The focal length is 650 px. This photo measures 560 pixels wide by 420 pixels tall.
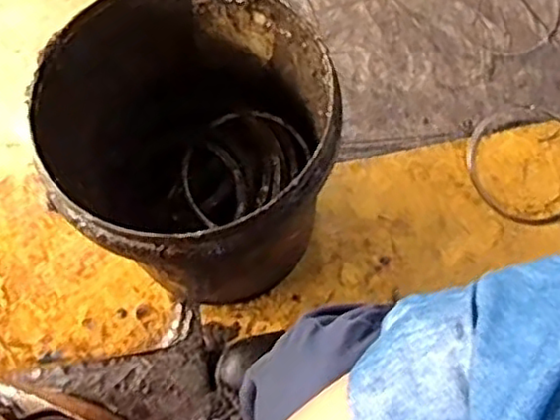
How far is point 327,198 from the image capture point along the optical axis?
0.902 metres

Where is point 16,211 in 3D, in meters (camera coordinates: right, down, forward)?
(-0.333, -0.006, 0.898)

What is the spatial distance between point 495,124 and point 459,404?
0.693m

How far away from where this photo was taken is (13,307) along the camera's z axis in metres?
0.863

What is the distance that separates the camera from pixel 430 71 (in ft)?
3.093

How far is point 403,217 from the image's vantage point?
2.905 feet

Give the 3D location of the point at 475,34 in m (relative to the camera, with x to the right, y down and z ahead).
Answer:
(0.306, -0.274, 0.958)

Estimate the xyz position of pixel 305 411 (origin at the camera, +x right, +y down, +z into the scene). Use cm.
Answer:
(1.6, 9.9, 34.7)

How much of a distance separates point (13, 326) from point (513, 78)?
751 millimetres

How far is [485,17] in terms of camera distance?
3.168 feet

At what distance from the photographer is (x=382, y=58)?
959 mm

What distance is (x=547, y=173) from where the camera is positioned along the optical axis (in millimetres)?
894

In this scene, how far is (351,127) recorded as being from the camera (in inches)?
36.57

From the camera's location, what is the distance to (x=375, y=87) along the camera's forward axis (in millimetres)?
946
